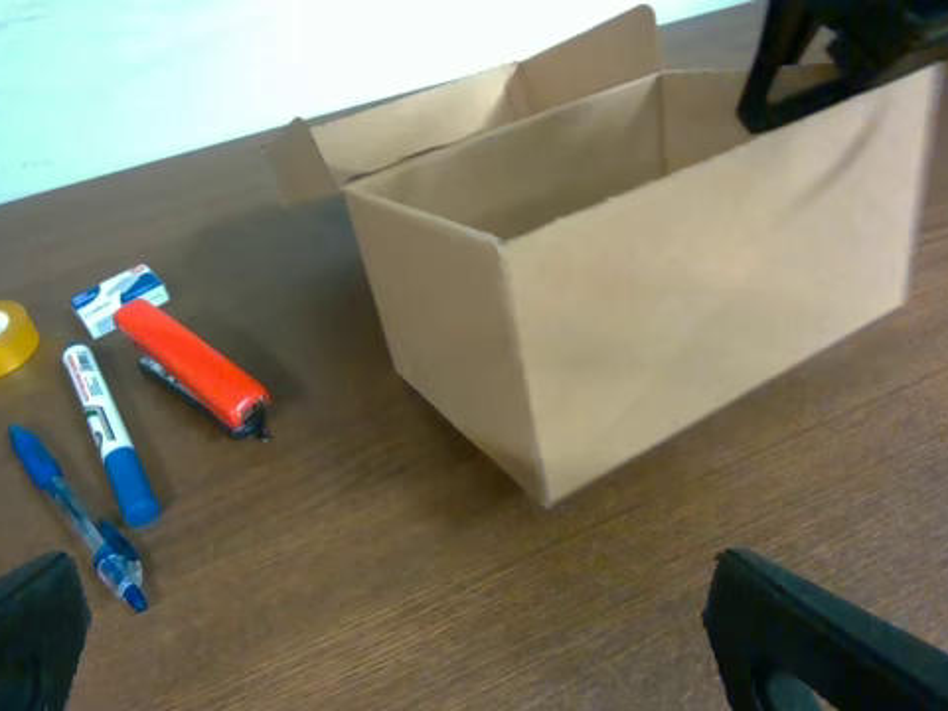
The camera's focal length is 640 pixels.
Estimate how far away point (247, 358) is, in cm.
36.1
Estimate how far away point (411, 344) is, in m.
0.285
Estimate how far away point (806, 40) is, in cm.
26.2
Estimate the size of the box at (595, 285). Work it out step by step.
Real size: about 23.0 cm
Edge pixels: (390, 349), (921, 185)
Size in pixels = sqrt((921 - 390)^2 + (349 - 185)^2) = 556 px
